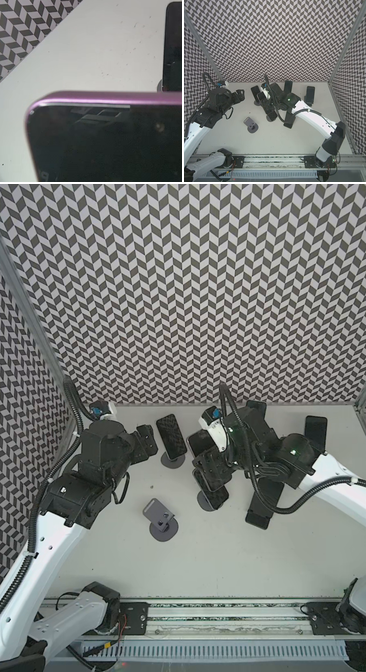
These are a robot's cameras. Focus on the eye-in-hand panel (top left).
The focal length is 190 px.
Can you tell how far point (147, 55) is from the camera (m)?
about 0.460 m
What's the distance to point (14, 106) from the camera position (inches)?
about 21.4 in
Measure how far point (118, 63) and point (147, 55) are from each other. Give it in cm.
about 7.3 cm
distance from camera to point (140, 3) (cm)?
about 54.2 cm
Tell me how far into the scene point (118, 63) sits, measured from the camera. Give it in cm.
about 48.1 cm
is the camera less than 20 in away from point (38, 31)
no
